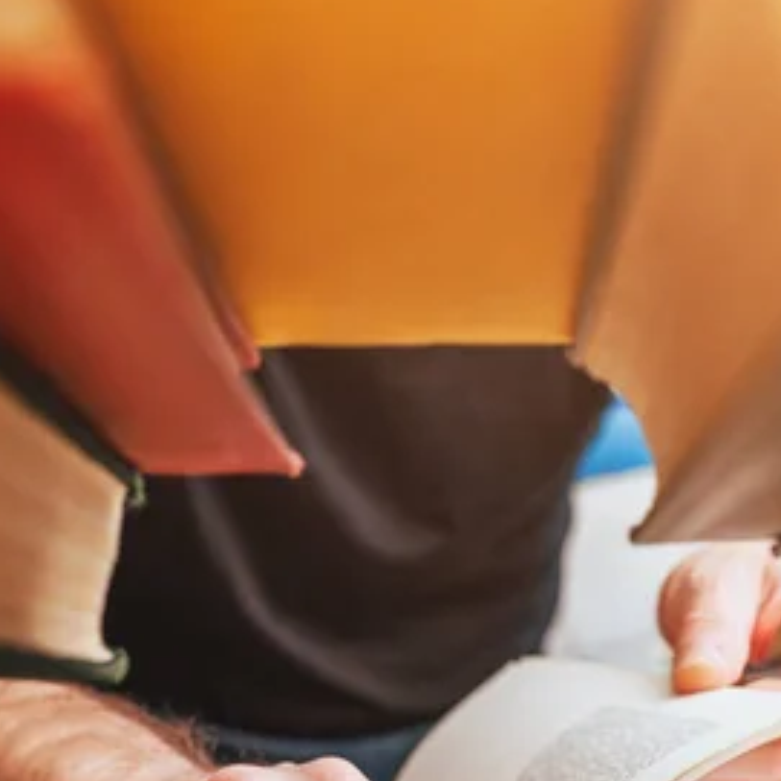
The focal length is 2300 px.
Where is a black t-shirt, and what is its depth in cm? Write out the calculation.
Position in the image: (361, 546)
Edges: (131, 690), (597, 390)
Size in pixels = √((597 - 131)² + (690 - 390)²) = 554 px
Actual size ≈ 30.1 cm
Depth = focal length · actual size / size in pixels = 2300 · 30.1 / 554 = 125.0 cm
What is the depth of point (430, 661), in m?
1.284
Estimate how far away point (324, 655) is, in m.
1.238
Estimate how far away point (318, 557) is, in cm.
124.3
